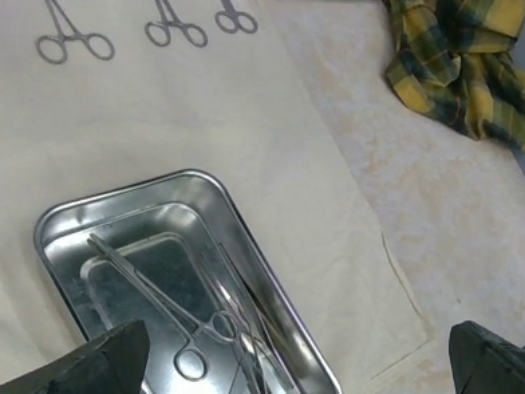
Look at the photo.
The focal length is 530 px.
Prompt: Distance between end-effector fingertips and the thin metal instrument at x=62, y=38? Use mm. Answer in JSON.
Response: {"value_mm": 436}

Prompt: side-to-side offset of the tray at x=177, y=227 from fingertips
Use mm. Answer in JSON. Use signs: + is right.
Response: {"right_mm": -105}

Prompt: 300mm forward along the gripper axis — would that still leave it short of the tray? Answer in JSON.
Response: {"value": false}

